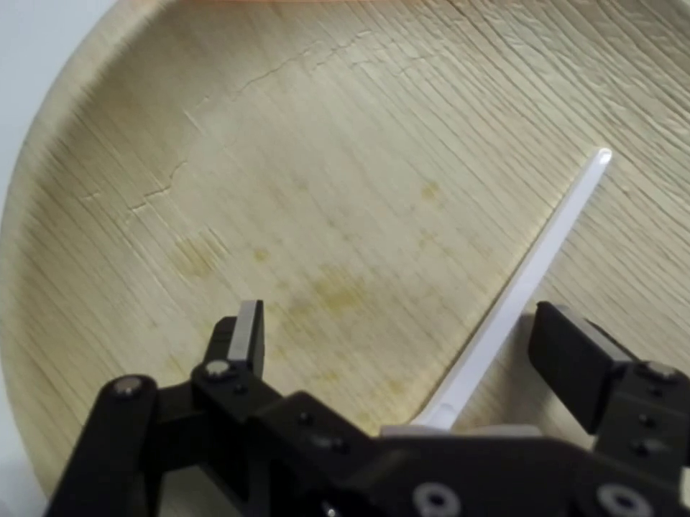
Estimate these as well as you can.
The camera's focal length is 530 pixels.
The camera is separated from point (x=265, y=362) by 17.4 centimetres.
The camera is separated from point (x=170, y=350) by 17.1 centimetres.
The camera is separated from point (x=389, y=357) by 17.5 centimetres.
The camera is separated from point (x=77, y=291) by 16.1 centimetres.
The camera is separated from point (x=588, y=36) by 16.3 centimetres.
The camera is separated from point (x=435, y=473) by 8.1 centimetres.
